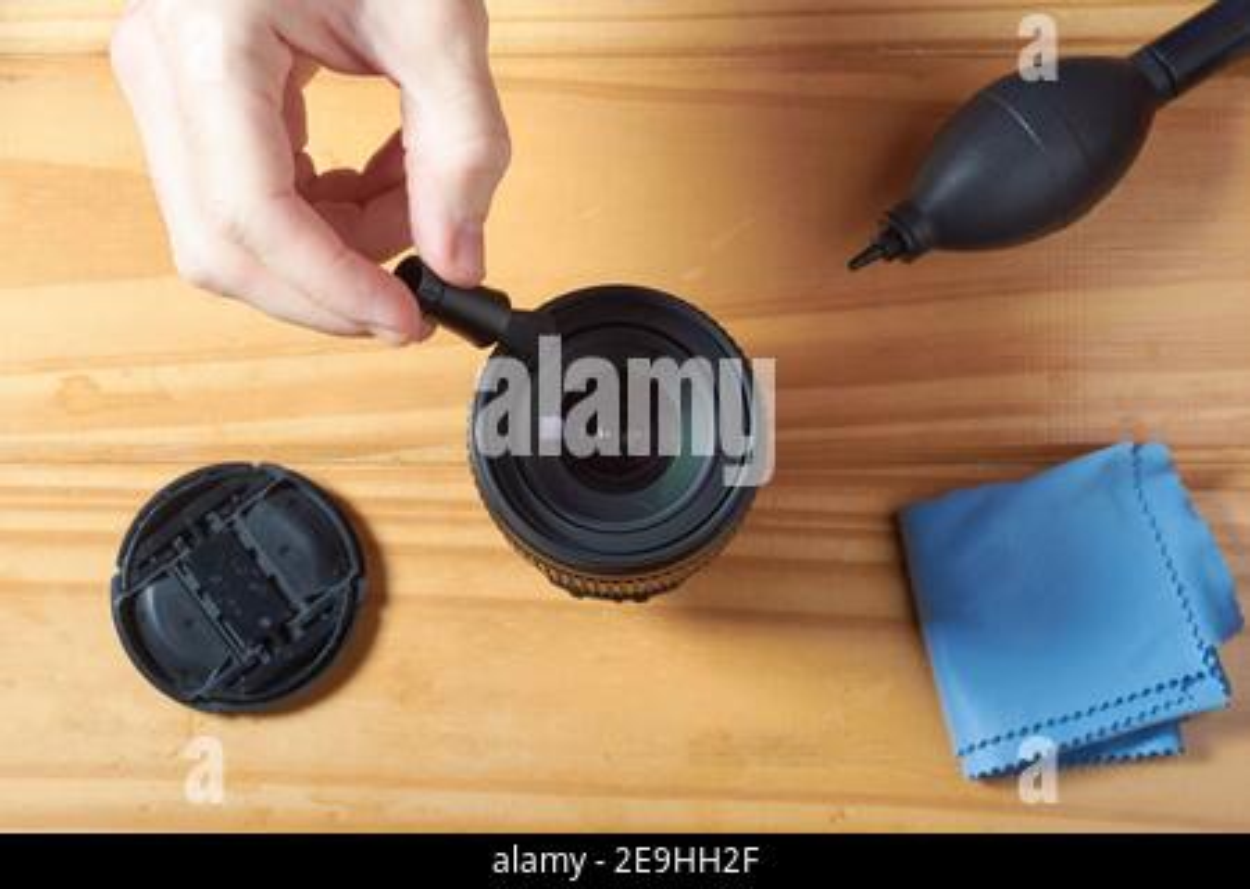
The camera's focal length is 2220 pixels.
A gripper closing on the folded cleaning cloth at x=1073, y=612 needs an opening of about 8.4 cm.
The depth of the camera lens at x=634, y=454 is 56.6 cm.
Relative to the camera, the folded cleaning cloth at x=1073, y=612 sits at a depth of 60.3 cm.
The breadth of the black lens cap is about 7.0 cm.
